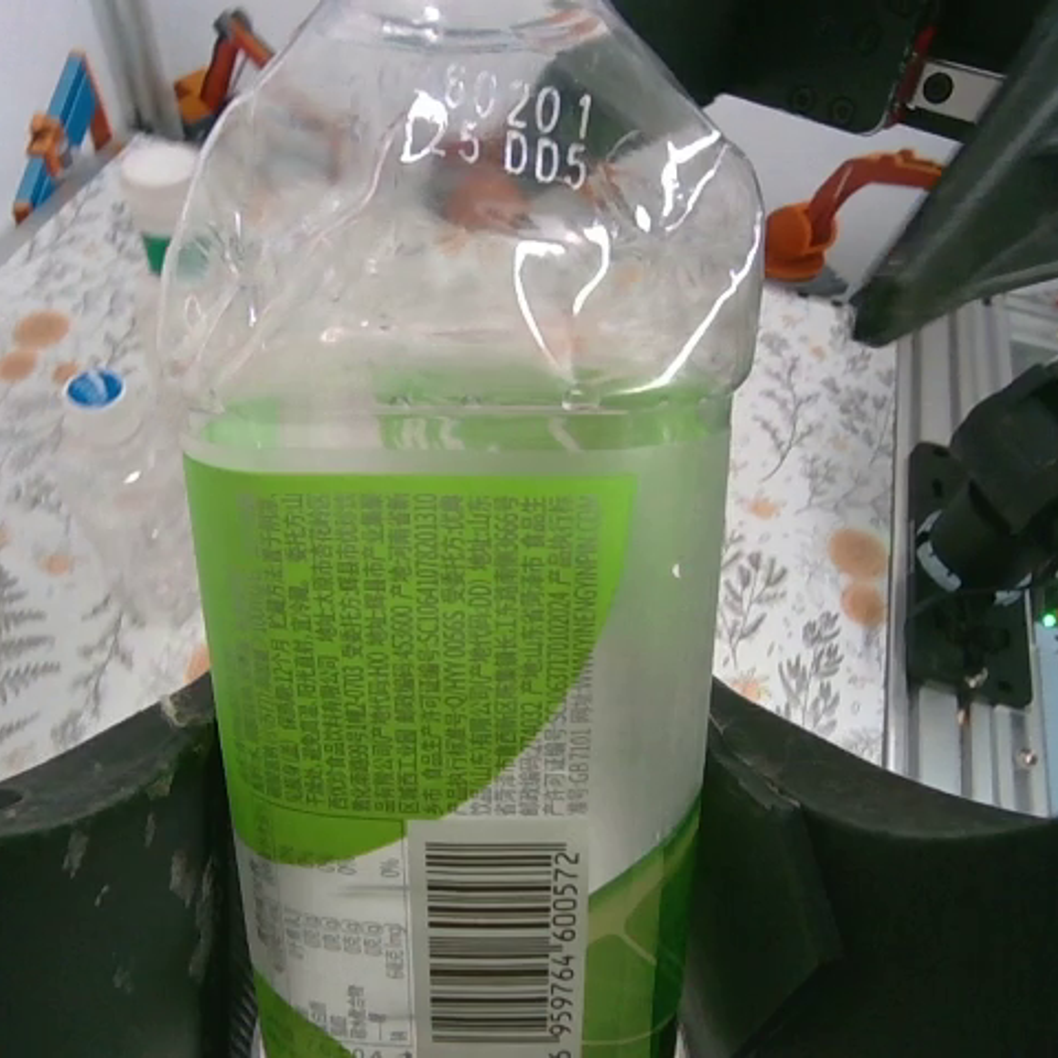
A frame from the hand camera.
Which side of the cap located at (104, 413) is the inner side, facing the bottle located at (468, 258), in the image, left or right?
right

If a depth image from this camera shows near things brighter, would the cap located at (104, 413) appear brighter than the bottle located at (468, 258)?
no

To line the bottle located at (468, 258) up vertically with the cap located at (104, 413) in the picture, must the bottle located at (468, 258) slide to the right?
no

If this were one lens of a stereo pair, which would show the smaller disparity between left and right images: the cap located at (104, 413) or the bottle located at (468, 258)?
the cap

